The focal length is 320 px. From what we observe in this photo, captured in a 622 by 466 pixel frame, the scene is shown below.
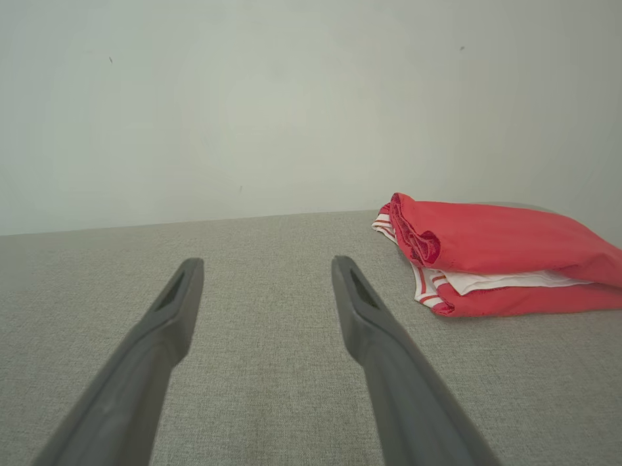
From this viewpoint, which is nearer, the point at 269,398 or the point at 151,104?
the point at 269,398

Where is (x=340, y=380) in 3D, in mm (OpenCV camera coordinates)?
(20, 97, 209)

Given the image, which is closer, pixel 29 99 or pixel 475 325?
pixel 475 325

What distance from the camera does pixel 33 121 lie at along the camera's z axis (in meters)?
0.560

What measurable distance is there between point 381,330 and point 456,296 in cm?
19.9

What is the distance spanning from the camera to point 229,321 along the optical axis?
0.258 meters

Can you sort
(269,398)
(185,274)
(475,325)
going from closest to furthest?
(185,274) < (269,398) < (475,325)

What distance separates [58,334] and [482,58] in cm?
66.0

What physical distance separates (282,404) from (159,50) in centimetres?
57.2

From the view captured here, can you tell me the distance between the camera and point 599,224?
24.96 inches

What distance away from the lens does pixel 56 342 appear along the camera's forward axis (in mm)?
242

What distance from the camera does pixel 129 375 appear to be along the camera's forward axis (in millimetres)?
63

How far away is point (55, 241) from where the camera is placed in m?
0.429

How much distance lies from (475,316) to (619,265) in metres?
0.122

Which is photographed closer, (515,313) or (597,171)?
(515,313)

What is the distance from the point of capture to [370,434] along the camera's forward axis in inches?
7.02

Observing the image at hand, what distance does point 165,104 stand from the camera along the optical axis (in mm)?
555

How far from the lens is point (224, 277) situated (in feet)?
1.028

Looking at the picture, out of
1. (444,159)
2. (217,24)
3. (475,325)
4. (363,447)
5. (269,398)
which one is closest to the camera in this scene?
(363,447)

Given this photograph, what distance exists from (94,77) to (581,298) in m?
0.719

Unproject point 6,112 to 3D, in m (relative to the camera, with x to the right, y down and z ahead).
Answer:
(-0.567, -0.229, 0.552)

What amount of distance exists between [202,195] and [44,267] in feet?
1.014

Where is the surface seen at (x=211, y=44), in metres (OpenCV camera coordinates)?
(-0.160, -0.302, 0.522)
